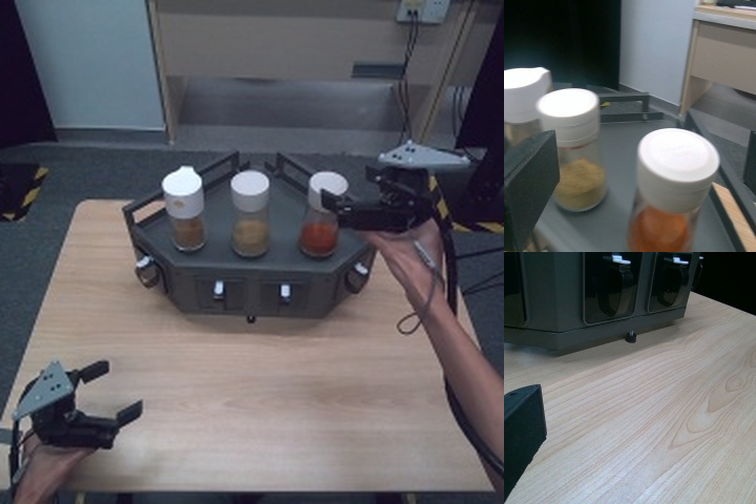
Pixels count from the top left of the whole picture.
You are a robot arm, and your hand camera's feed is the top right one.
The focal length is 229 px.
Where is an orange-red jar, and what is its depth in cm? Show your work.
Location: (669, 193)
Endpoints: (637, 188), (706, 196)
Size in pixels = sqrt((706 - 637)^2 + (196 - 188)^2) = 69 px
Actual size: about 4.7 cm
Depth = focal length * actual size / size in pixels = 229 * 4.7 / 69 = 15.6 cm
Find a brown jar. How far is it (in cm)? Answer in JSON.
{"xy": [519, 103], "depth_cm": 26.2}
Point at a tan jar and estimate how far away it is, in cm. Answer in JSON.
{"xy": [572, 150], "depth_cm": 21.8}
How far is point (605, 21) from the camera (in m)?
1.67
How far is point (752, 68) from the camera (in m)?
1.35
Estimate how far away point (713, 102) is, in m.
2.05
